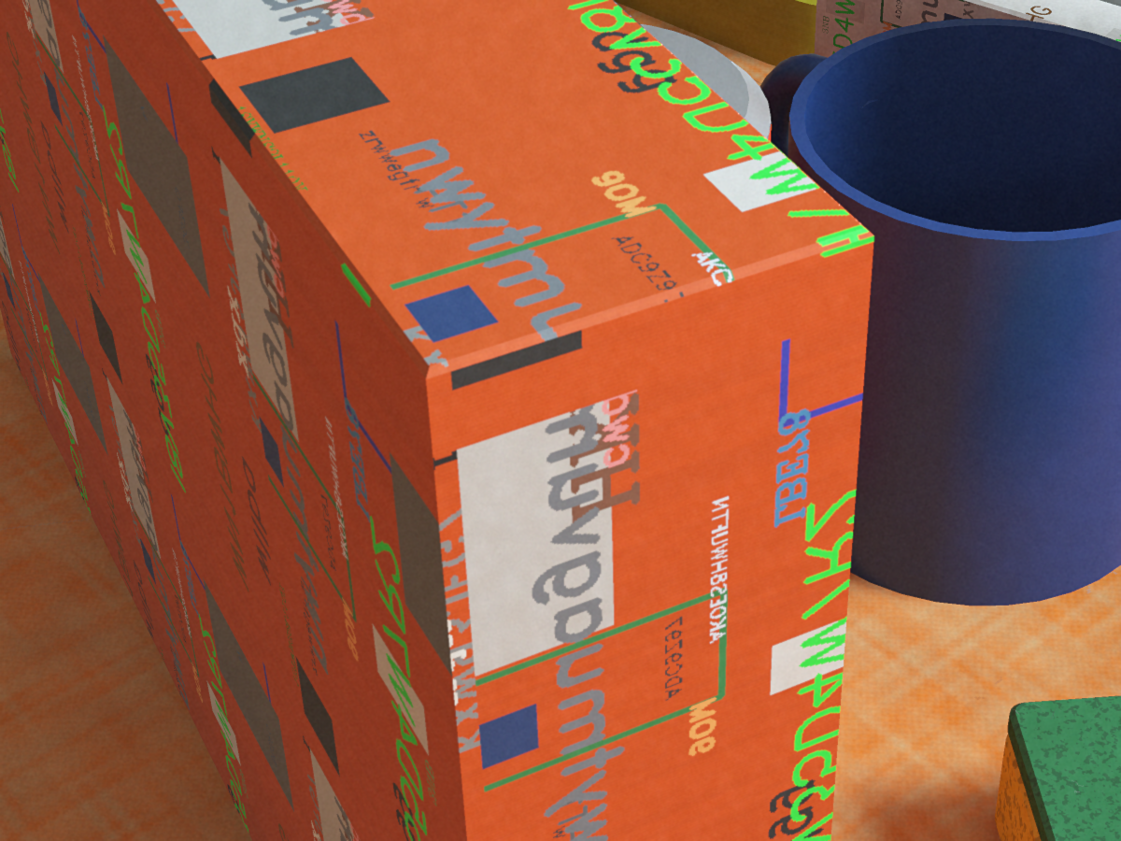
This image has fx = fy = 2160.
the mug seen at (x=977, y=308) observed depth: 0.416 metres
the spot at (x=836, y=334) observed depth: 0.236 metres
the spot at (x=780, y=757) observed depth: 0.275 metres
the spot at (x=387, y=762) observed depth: 0.284 metres
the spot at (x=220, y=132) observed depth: 0.261 metres
